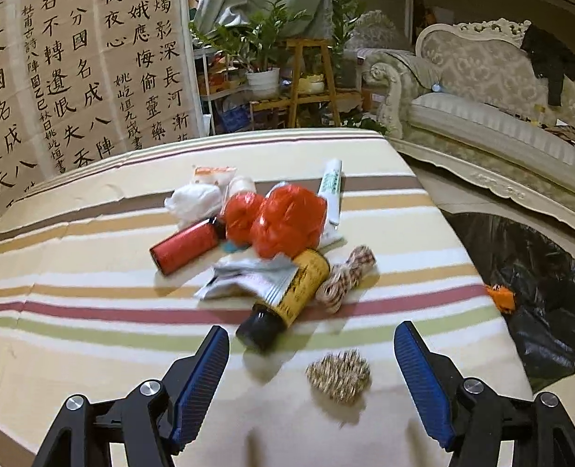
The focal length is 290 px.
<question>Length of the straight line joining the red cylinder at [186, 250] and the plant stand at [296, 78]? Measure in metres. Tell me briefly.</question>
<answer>Looks like 1.147 m.</answer>
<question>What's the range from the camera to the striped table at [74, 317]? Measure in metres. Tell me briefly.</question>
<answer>Somewhere near 0.173 m.</answer>
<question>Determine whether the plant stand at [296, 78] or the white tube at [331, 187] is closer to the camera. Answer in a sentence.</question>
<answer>Pretty sure it's the white tube.</answer>
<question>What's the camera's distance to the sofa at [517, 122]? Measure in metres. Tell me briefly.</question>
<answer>Close to 1.041 m.</answer>
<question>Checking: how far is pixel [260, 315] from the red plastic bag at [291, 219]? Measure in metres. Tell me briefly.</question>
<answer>Roughly 0.058 m.</answer>
